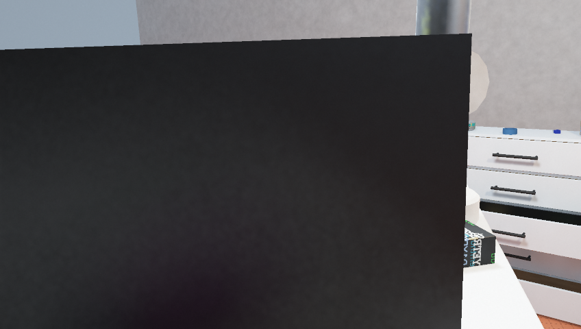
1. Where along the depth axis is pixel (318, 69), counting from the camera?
~250 millimeters.
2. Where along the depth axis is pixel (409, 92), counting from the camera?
~263 millimeters.
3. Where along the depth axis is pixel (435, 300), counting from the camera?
~294 millimeters.
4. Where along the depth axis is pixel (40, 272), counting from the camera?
~241 millimeters.
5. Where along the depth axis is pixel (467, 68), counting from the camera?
~268 millimeters.
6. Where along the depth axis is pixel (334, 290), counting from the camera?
~278 millimeters.
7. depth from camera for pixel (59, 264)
~242 millimeters.
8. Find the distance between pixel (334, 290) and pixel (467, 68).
~148 millimeters.
